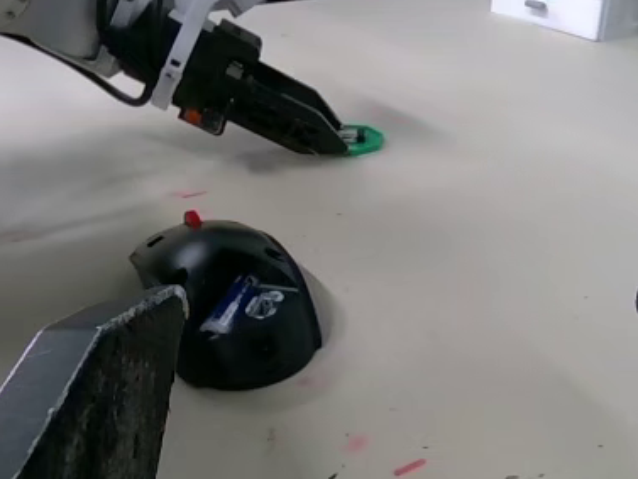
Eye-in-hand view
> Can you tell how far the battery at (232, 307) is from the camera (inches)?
10 inches.
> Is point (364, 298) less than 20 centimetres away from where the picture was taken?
Nope.
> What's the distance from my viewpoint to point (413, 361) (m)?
0.25 metres.
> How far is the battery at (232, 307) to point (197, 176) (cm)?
17 centimetres.
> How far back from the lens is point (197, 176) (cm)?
41 centimetres.
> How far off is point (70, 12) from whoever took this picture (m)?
0.38 metres.
